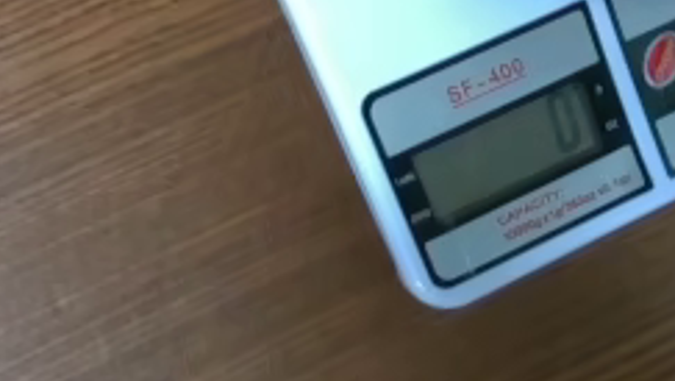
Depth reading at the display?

24.1 cm

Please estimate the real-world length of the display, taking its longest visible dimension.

5.0 cm

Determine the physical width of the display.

2.1 cm

